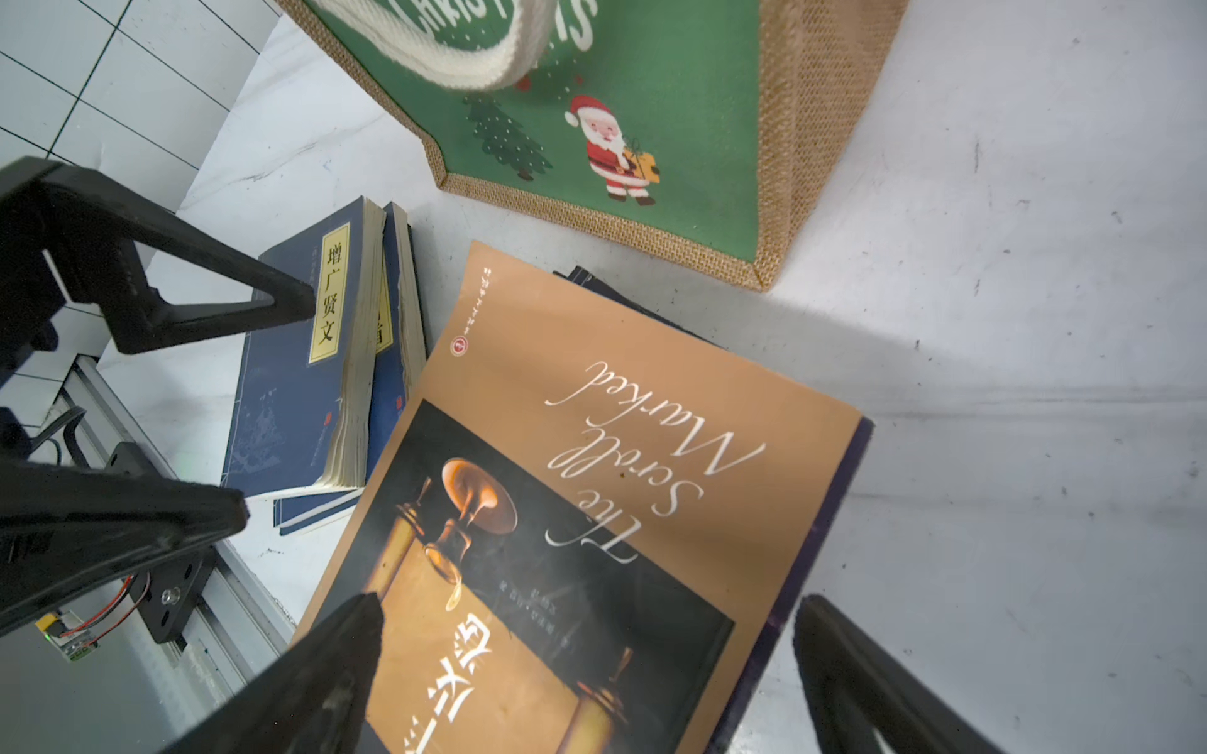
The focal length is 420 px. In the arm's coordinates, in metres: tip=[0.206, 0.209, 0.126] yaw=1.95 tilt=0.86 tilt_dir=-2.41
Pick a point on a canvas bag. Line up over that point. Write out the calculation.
Canvas bag: pixel (651, 124)
Spot straight below the gripper: (632, 596)
Error right in the picture ≈ 0.014 m
Error up in the picture ≈ 0.164 m
Picture right, in the arm's axes = (cos(yaw), sin(yaw)) = (cos(1.95), sin(1.95)) = (-0.370, 0.929)
Picture up, in the arm's axes = (-sin(yaw), cos(yaw)) = (-0.929, -0.370)
Move = error right × picture right + error up × picture up = 0.014 × (-0.370, 0.929) + 0.164 × (-0.929, -0.370) = (-0.158, -0.048) m
Target = tip + move = (0.206, 0.209) + (-0.158, -0.048) = (0.048, 0.161) m
Distance to move = √((-0.158)² + (-0.048)²) = 0.165 m
Lined up before moving (within 0.02 m)? 0.165 ≥ 0.02, so no
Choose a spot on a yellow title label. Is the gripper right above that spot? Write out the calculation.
Yellow title label: pixel (333, 276)
Spot straight below the gripper: (632, 596)
Error right in the picture ≈ -0.218 m
Error up in the picture ≈ 0.170 m
Picture right, in the arm's axes = (cos(yaw), sin(yaw)) = (cos(1.95), sin(1.95)) = (-0.370, 0.929)
Picture up, in the arm's axes = (-sin(yaw), cos(yaw)) = (-0.929, -0.370)
Move = error right × picture right + error up × picture up = -0.218 × (-0.370, 0.929) + 0.170 × (-0.929, -0.370) = (-0.077, -0.265) m
Target = tip + move = (0.206, 0.209) + (-0.077, -0.265) = (0.129, -0.056) m
Distance to move = √((-0.077)² + (-0.265)²) = 0.276 m
Lined up (within 0.02 m)? 0.276 ≥ 0.02, so no
